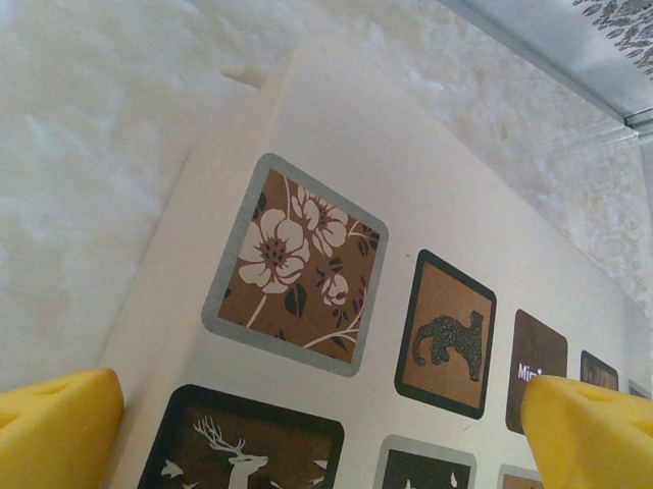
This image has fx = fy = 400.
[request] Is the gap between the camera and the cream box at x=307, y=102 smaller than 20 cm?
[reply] yes
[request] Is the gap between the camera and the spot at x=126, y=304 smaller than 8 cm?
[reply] no
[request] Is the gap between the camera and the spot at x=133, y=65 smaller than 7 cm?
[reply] no
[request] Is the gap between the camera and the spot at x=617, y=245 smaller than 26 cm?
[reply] no
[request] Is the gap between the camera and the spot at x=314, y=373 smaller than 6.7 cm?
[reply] no
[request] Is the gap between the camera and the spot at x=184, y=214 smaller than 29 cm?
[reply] yes
